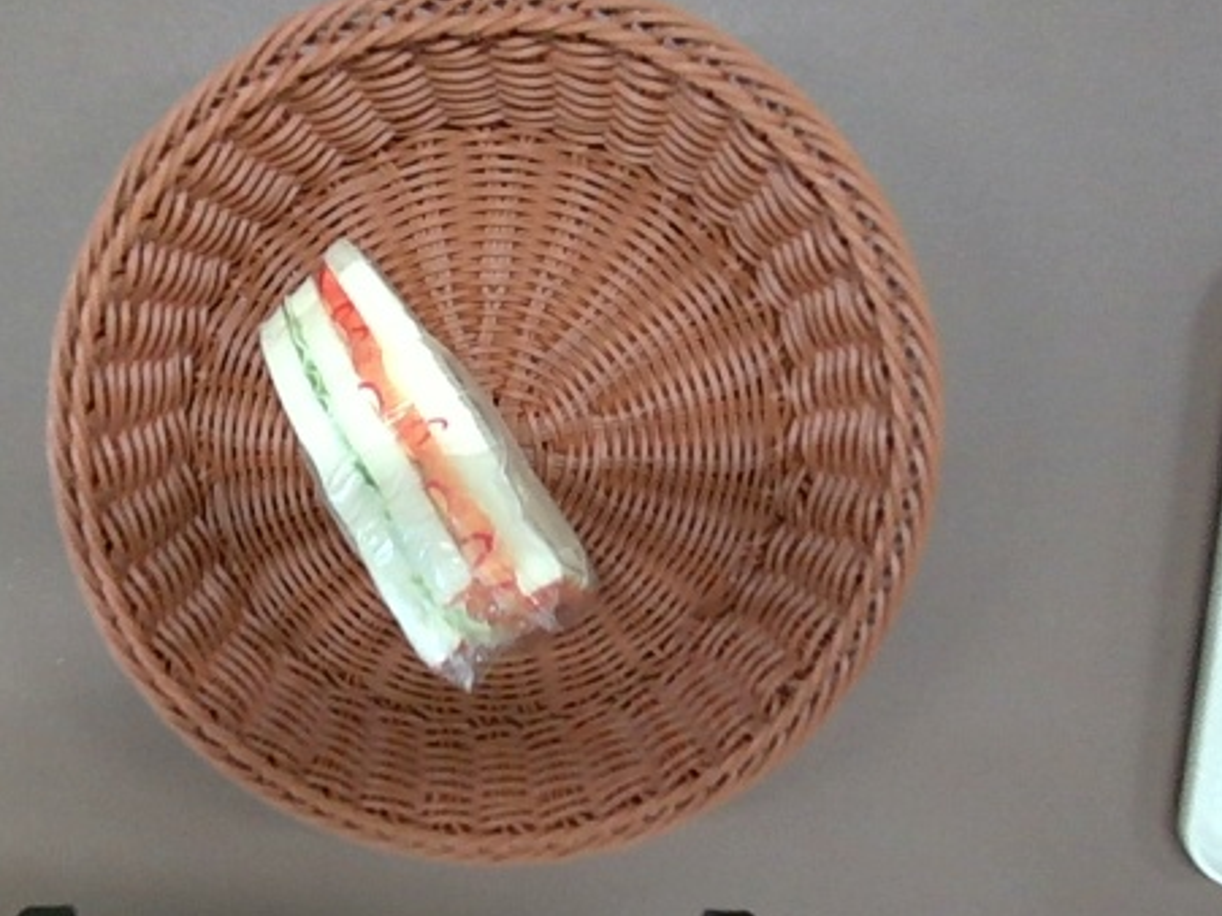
Depth comparison of the sandwich and the round reddish-brown wicker basket: the farther is the round reddish-brown wicker basket.
In reality, the sandwich is six centimetres wide.
The estimated distance from the round reddish-brown wicker basket at (x=741, y=275) to the sandwich at (x=413, y=470) is fifteen centimetres.
